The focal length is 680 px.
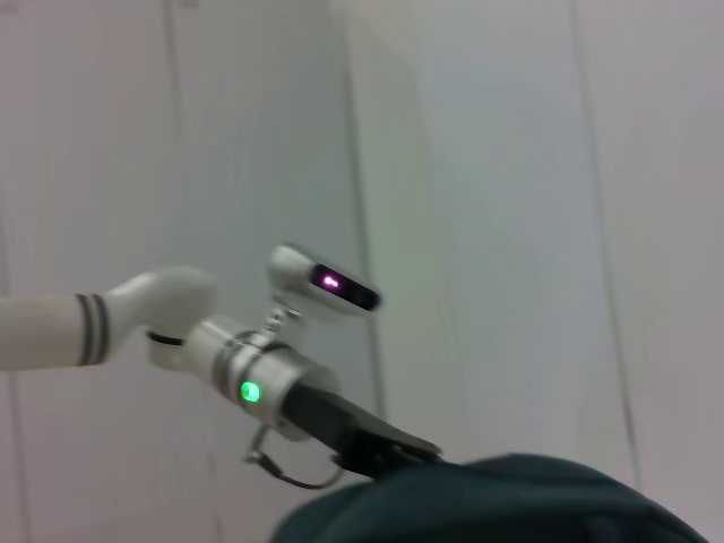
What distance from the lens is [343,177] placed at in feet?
4.868

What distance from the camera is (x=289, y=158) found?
4.792ft

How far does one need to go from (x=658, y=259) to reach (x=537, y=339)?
0.237 meters

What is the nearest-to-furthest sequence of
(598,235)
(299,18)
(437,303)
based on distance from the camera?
(598,235) < (437,303) < (299,18)

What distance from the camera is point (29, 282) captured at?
1.367m

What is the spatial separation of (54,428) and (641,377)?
3.722 feet

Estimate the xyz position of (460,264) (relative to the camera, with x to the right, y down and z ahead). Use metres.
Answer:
(0.143, -0.016, 1.073)

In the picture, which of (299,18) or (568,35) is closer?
(568,35)

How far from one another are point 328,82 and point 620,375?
3.179ft

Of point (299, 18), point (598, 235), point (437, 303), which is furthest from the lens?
point (299, 18)

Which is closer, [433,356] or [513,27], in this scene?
[513,27]

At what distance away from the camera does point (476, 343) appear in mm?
1047

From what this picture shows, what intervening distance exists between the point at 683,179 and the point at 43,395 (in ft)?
4.039

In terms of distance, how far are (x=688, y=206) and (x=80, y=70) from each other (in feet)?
3.910

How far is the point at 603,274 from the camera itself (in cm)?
76.1

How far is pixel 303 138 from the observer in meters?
1.468

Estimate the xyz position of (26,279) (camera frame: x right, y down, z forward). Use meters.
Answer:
(-0.679, 0.011, 1.366)

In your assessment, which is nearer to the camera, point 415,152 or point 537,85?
point 537,85

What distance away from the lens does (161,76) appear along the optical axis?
1.410 meters

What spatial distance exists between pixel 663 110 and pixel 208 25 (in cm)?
104.7

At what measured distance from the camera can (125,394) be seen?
1396mm

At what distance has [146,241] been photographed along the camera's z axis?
1.405 m

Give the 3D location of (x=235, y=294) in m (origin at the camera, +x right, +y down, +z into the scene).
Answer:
(-0.282, 0.043, 1.438)
